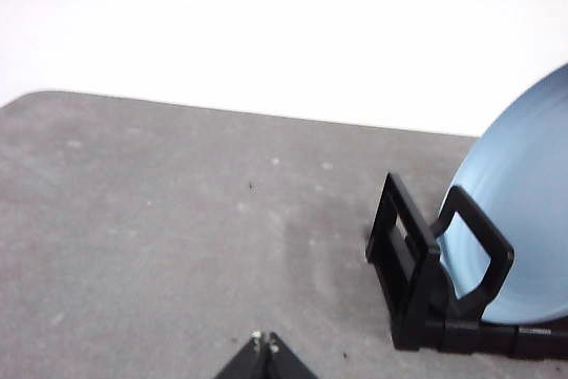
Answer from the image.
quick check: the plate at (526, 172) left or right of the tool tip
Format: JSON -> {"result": "right"}
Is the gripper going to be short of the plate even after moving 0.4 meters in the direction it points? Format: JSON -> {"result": false}
